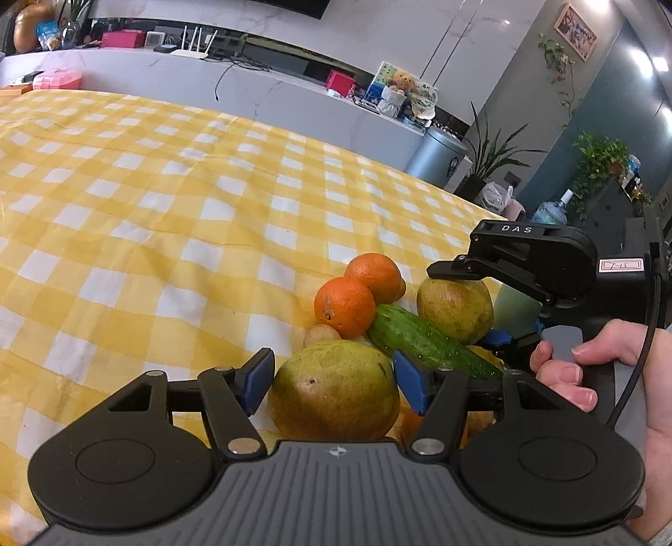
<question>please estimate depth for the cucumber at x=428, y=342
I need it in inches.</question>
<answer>Approx. 8 in.</answer>
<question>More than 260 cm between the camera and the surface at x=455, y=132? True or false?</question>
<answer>False.</answer>
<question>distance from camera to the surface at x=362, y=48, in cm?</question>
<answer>Approx. 148 cm.</answer>
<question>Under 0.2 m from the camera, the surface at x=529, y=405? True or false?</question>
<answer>True.</answer>
